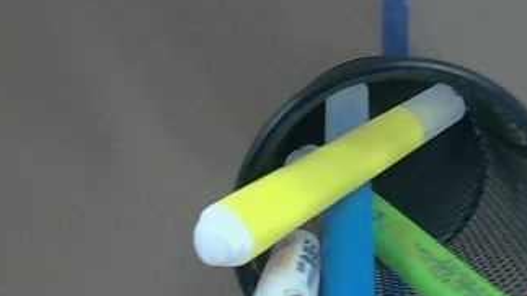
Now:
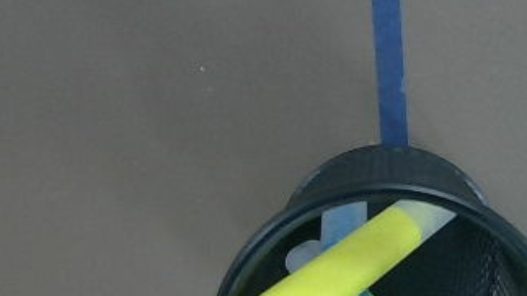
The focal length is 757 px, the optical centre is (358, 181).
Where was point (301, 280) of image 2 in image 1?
[316, 160]
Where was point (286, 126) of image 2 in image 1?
[291, 32]
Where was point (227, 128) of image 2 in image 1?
[233, 31]
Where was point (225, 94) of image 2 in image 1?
out of view
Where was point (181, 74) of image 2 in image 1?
out of view
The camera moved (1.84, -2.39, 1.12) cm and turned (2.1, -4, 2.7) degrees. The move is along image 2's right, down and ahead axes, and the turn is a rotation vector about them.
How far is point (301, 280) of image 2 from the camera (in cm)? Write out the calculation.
Same point in image 1: (316, 160)
Lens distortion: small
Without the rotation = (316, 160) rotated by (-2.1, 4, -2.7) degrees = (369, 189)
Shift in y = 189 − 280 = -91 px
Pixels from centre = 189 − 181 = 8 px
Depth = (focal length × move down − pixels from centre × move ahead) / shift = (757 × (-2.39) − 8 × 1.12) / (-91) = (-1809.23 − 8.96) / (-91) = -1818.19 / (-91) = 20.0 cm
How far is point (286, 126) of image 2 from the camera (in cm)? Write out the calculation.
Same point in image 1: (291, 32)
Lens distortion: small
Without the rotation = (291, 32) rotated by (-2.1, 4, -2.7) degrees = (338, 63)
Shift in y = 63 − 126 = -63 px
Pixels from centre = 63 − 181 = -118 px
Depth = (focal length × move down − pixels from centre × move ahead) / shift = (757 × (-2.39) − (-118) × 1.12) / (-63) = (-1809.23 − (-132.16)) / (-63) = -1677.07 / (-63) = 26.6 cm
